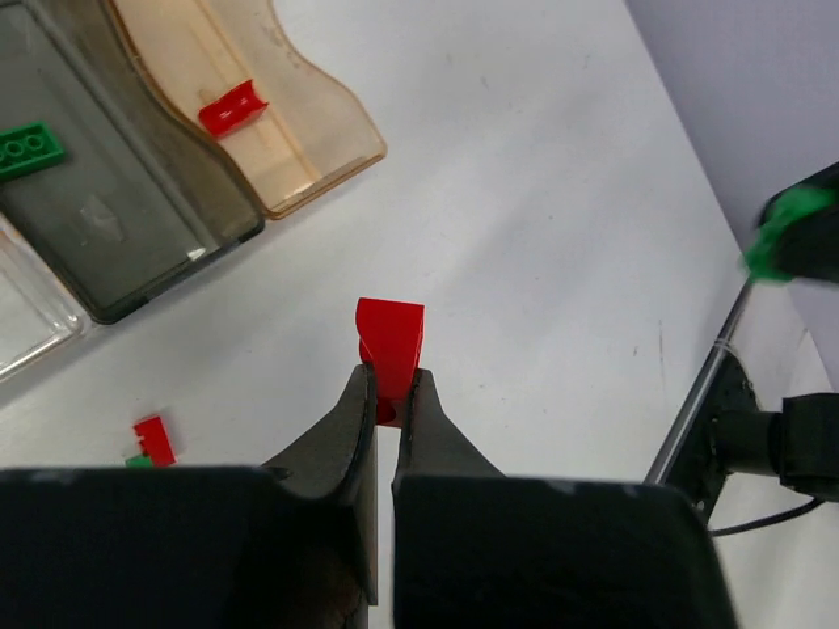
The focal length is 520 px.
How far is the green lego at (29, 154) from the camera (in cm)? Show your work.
Real size ~ 1.9 cm
Opposite edges: (22, 126), (33, 170)
Size in the image = sqrt((33 - 22)**2 + (170 - 126)**2) = 45 px
Depth = focal length * real size / size in the image = 520 * 1.9 / 45 = 22.0 cm
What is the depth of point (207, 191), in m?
0.26
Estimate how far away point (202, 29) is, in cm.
28.6
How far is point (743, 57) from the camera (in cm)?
54.9
